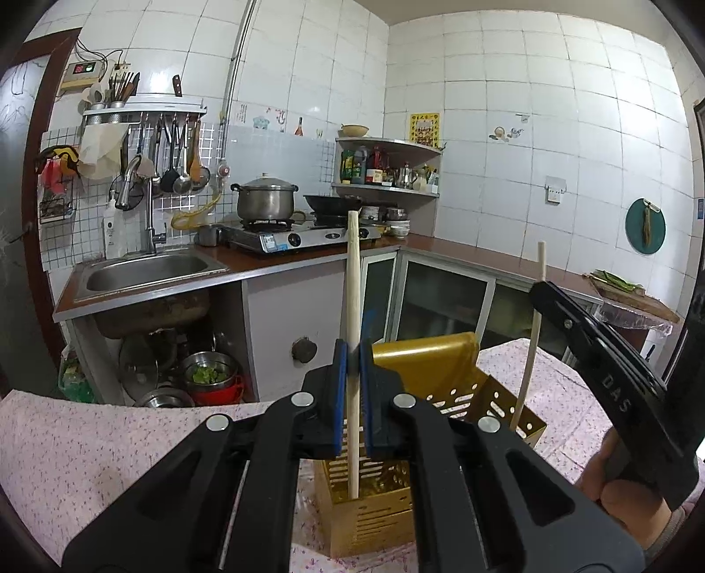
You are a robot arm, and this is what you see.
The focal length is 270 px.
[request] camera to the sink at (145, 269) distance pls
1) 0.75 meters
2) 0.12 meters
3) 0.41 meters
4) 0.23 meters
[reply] 1
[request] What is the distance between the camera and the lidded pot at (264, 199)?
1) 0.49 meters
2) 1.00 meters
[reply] 2
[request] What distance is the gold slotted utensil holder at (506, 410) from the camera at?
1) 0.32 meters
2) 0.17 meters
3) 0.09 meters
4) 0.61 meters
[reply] 2
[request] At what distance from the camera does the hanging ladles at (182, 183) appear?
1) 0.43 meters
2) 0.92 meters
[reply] 2
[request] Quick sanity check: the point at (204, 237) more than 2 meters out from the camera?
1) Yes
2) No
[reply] 2
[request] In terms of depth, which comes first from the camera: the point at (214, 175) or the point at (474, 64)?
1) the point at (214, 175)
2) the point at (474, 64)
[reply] 1
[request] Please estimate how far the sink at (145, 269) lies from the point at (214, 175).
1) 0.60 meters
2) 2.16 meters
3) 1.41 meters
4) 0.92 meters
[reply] 1
